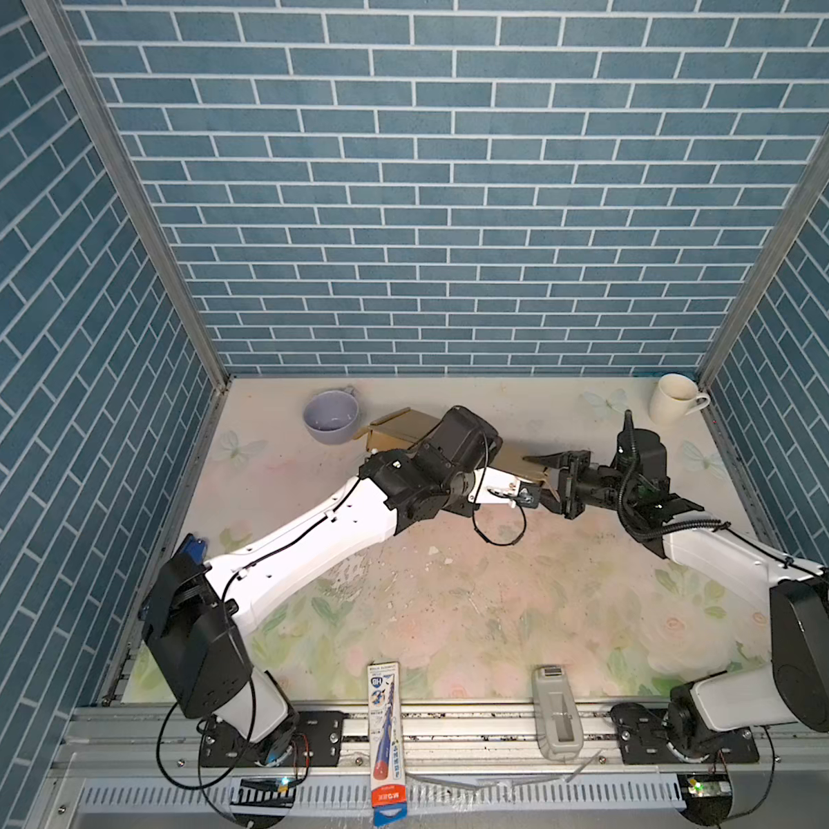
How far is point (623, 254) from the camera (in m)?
1.031
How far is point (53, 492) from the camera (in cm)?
73.7
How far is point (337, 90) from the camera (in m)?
0.805
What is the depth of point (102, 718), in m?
0.780
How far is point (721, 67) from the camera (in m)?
0.783
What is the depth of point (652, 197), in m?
0.939
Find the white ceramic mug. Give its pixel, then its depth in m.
(674, 396), 1.092 m
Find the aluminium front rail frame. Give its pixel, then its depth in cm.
(473, 765), 73.6 cm
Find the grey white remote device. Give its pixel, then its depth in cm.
(559, 731), 71.9 cm
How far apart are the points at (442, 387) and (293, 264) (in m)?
0.428
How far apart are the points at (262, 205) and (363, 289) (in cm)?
24.7
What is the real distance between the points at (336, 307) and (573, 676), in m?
0.855
